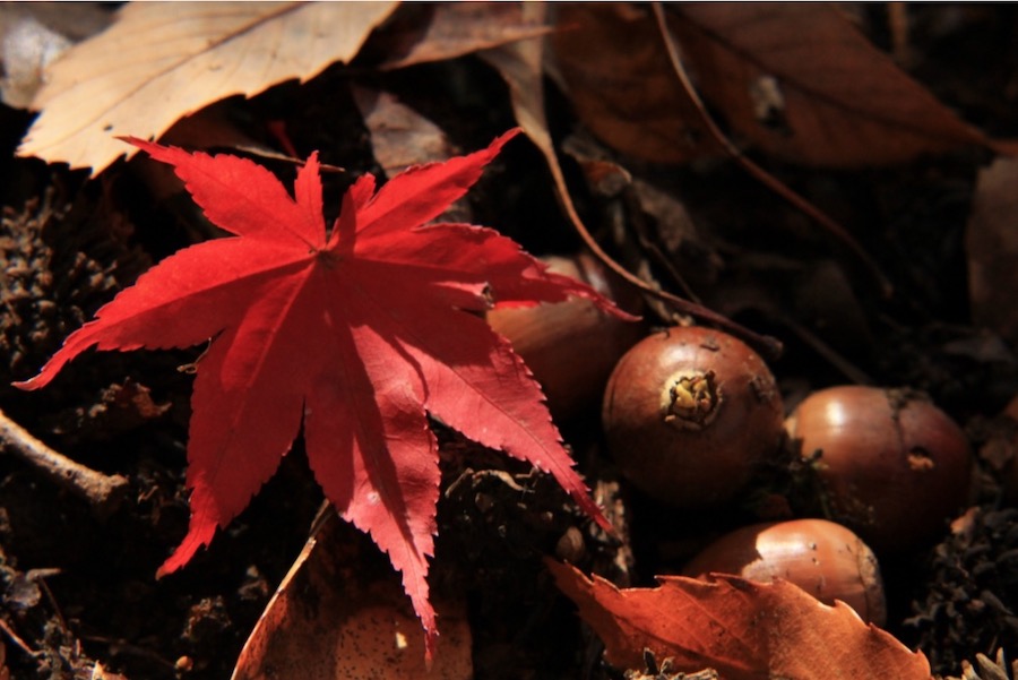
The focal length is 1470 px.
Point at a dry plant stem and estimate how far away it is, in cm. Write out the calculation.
Pixel: (543, 141)
Edges: (492, 50), (767, 355)
Size in the image = √((767 - 492)² + (355 - 50)²) = 411 px
Actual size ≈ 4.5 cm
Depth = focal length · actual size / size in the image = 1470 · 4.5 / 411 = 16.1 cm
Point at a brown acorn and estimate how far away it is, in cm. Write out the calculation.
Pixel: (802, 562)
Edges: (709, 544), (881, 578)
Size in the image = √((881 - 709)² + (578 - 544)²) = 175 px
Actual size ≈ 1.7 cm
Depth = focal length · actual size / size in the image = 1470 · 1.7 / 175 = 14.3 cm
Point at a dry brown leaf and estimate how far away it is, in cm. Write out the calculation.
Pixel: (738, 628)
Edges: (558, 584), (924, 659)
Size in the image = √((924 - 558)² + (659 - 584)²) = 374 px
Actual size ≈ 3.5 cm
Depth = focal length · actual size / size in the image = 1470 · 3.5 / 374 = 13.8 cm
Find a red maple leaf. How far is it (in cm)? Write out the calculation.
Pixel: (339, 347)
Edges: (145, 275), (606, 524)
Size in the image = √((606 - 145)² + (524 - 275)²) = 524 px
Actual size ≈ 4.8 cm
Depth = focal length · actual size / size in the image = 1470 · 4.8 / 524 = 13.5 cm
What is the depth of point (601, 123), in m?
0.17
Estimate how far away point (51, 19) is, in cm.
16.4
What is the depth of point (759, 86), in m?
0.18
